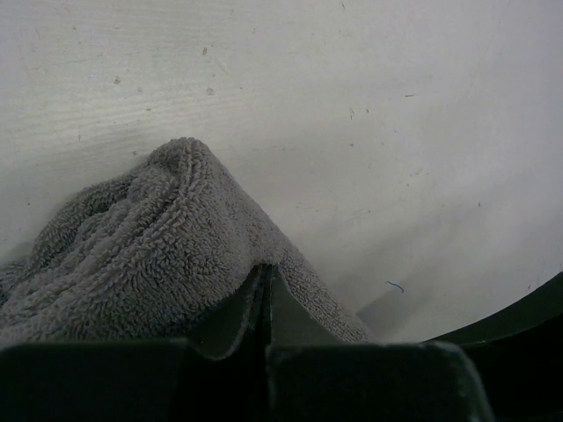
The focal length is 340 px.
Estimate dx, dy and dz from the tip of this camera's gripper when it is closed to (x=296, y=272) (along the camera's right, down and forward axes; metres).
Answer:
(0.012, 0.002, 0.008)

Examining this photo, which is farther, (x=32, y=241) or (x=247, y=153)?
(x=247, y=153)

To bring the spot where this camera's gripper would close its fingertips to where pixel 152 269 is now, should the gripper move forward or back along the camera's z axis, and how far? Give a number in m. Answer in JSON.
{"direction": "back", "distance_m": 0.041}

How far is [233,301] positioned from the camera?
10.0cm

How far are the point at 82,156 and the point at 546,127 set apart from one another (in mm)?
471

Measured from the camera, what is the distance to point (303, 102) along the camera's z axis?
0.20 meters

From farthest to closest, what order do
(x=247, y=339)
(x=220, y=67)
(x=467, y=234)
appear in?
(x=467, y=234), (x=220, y=67), (x=247, y=339)

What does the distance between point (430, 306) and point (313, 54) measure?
22.0 centimetres

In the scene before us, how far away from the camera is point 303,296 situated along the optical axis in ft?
0.50

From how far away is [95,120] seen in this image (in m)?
0.14

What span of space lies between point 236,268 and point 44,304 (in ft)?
0.20

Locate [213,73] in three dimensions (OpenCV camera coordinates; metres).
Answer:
(-0.036, -0.068, 0.166)

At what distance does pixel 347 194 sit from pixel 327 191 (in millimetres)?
18

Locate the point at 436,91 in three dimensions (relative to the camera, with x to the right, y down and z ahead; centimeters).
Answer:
(11.9, -9.7, 27.0)

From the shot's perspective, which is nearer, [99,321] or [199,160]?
[99,321]

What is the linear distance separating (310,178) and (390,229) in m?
0.08

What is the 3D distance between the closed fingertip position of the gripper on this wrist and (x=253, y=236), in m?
0.02

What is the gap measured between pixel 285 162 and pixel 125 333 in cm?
12.2

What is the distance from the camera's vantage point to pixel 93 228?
130mm

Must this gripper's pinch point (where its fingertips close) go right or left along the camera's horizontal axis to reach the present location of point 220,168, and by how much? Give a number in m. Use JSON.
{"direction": "left", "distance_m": 0.019}

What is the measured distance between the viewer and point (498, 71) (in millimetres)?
323

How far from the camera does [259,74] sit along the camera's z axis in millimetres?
181

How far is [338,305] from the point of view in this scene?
0.545ft

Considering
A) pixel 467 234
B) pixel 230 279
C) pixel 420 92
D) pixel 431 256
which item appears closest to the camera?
pixel 230 279

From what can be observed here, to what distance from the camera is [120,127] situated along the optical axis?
0.476 ft

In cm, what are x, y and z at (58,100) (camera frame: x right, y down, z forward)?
(-8.9, -4.4, 13.2)

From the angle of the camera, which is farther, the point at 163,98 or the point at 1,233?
the point at 163,98
